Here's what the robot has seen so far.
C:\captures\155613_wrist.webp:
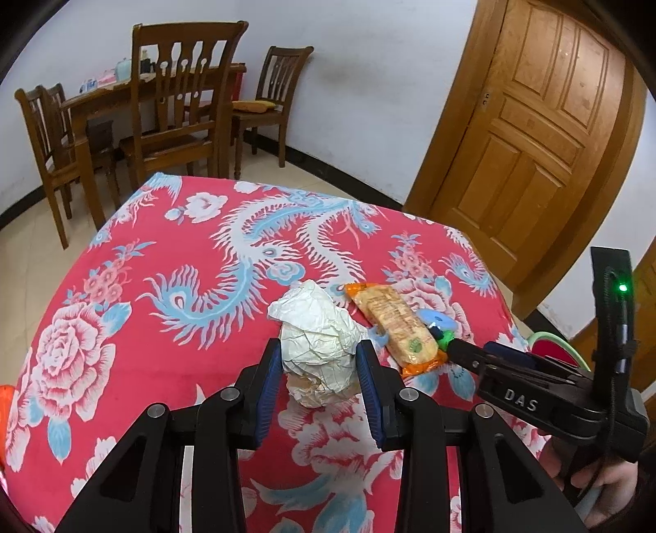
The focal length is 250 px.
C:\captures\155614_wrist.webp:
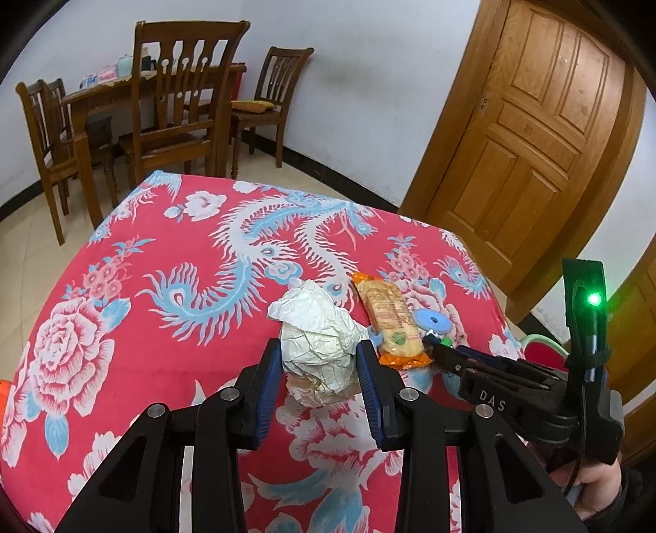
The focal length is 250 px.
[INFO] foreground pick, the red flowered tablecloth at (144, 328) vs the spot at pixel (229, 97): The red flowered tablecloth at (144, 328).
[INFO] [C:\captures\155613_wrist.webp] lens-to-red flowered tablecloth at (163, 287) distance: 20.1 cm.
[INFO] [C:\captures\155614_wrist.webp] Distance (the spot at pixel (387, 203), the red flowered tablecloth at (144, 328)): 144.8 cm.
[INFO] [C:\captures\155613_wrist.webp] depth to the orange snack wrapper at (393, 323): 20.4 cm.
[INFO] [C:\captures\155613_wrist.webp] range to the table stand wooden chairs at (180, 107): 63.8 cm.
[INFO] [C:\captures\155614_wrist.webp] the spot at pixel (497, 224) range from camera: 121.1 cm.
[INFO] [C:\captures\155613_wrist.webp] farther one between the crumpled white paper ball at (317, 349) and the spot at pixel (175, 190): The spot at pixel (175, 190).
